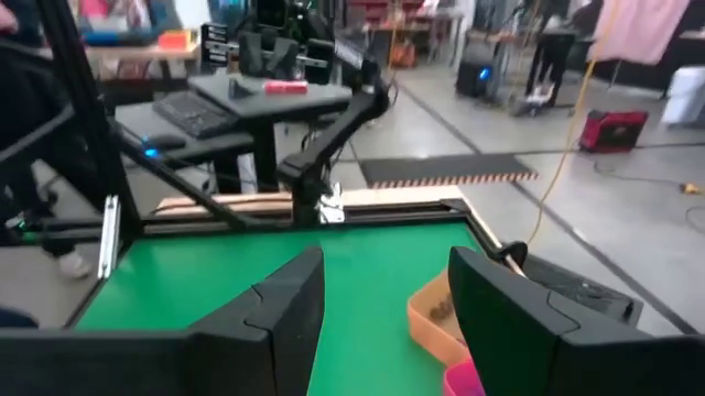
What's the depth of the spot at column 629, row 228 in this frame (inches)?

~89.8 in.

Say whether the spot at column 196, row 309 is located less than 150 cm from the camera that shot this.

Yes.

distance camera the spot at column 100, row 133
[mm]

~599 mm.

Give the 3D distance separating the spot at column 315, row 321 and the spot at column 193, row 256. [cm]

~69.4 cm.

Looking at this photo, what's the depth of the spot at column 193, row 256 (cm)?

~70.4 cm.

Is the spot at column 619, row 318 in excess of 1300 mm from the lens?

No.

